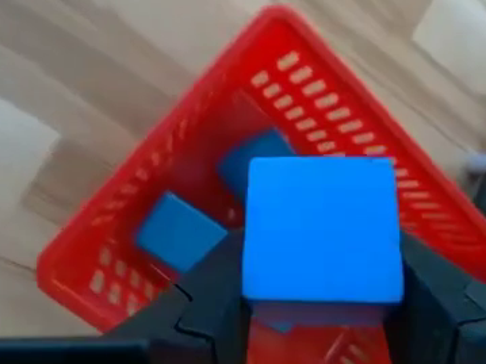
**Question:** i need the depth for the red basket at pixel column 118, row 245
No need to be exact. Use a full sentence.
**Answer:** The distance between the lens and the red basket at pixel column 118, row 245 is 18 cm.

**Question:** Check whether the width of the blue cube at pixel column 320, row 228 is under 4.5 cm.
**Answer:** Yes.

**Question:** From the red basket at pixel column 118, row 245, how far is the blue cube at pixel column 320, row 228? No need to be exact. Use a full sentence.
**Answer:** A string stretched from the red basket at pixel column 118, row 245 to the blue cube at pixel column 320, row 228 would measure 12 cm.

